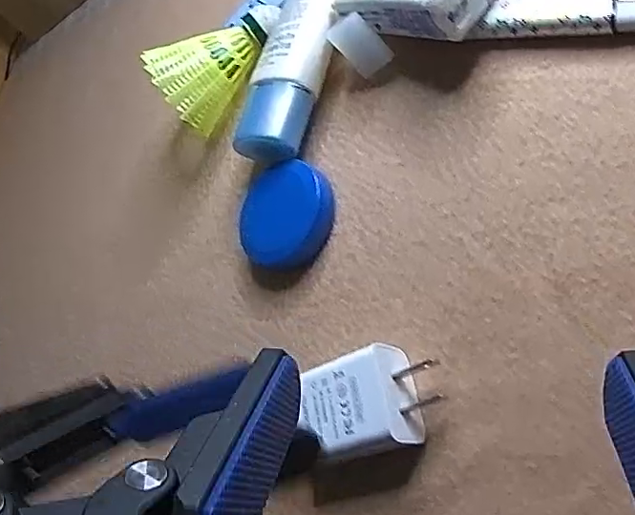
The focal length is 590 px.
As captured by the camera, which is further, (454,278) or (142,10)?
(142,10)

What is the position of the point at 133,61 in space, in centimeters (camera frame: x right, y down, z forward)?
(-15.8, -15.5, 45.1)

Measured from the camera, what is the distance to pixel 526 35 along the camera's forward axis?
0.212m

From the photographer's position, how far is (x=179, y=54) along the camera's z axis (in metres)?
0.300

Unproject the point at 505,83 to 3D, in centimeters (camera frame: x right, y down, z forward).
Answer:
(7.3, -6.9, 21.8)

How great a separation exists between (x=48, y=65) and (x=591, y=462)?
2.226 ft

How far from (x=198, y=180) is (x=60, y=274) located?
171 mm

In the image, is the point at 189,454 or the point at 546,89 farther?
the point at 546,89

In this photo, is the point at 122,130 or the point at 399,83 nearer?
the point at 399,83

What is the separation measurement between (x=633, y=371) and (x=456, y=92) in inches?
6.33

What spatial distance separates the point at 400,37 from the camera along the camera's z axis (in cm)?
26.2

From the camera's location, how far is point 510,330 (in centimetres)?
19.1

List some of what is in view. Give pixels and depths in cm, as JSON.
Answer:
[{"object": "plug adapter", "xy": [366, 400], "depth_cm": 19.2}]

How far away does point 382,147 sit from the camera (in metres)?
0.250

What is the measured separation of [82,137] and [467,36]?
14.19 inches

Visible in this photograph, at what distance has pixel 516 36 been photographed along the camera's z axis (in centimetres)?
21.7

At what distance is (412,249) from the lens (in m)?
0.226

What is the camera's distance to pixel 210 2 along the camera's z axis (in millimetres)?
397
